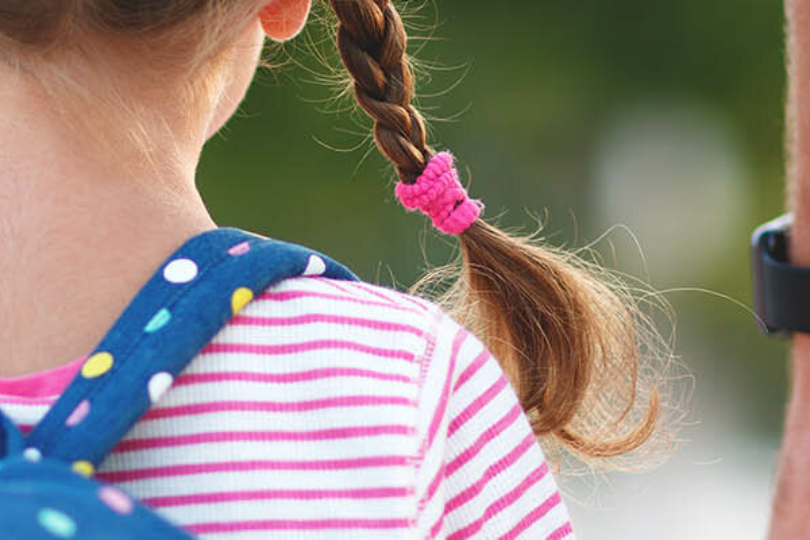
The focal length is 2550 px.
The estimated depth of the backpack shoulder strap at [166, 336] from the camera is 63 centimeters.
